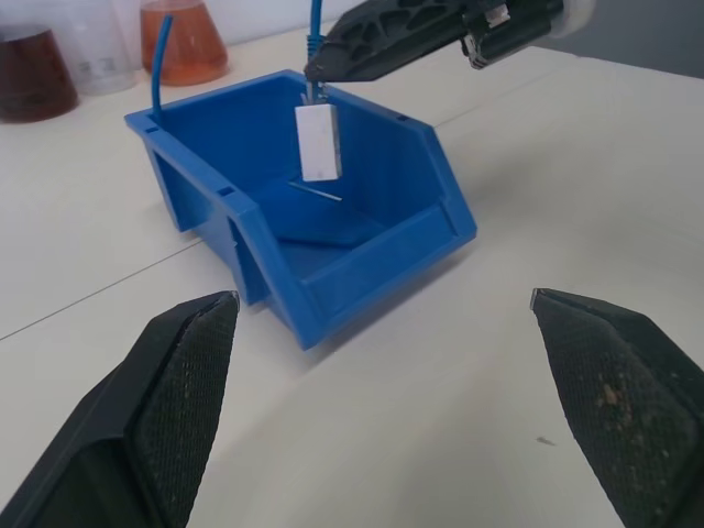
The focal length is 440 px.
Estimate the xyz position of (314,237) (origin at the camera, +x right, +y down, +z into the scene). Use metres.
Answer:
(-0.025, -0.019, 0.285)

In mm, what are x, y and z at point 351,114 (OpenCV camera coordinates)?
(0, -94, 269)

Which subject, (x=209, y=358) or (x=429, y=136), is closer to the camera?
(x=209, y=358)

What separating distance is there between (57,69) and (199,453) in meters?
0.54

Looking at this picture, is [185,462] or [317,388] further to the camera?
[317,388]

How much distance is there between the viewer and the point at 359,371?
0.22m

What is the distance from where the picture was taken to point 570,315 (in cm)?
8.7

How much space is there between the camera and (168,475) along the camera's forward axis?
0.07m

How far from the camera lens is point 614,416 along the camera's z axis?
0.07 meters

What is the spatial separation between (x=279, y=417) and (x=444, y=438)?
7.6cm

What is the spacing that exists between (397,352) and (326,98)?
0.13 meters

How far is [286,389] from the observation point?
21.3cm

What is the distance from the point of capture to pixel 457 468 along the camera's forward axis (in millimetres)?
177

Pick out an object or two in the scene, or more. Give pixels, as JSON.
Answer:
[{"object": "bright blue plastic bin", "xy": [375, 237]}]

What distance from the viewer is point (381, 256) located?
210mm

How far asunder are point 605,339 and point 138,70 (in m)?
0.67

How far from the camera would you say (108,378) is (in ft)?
0.21
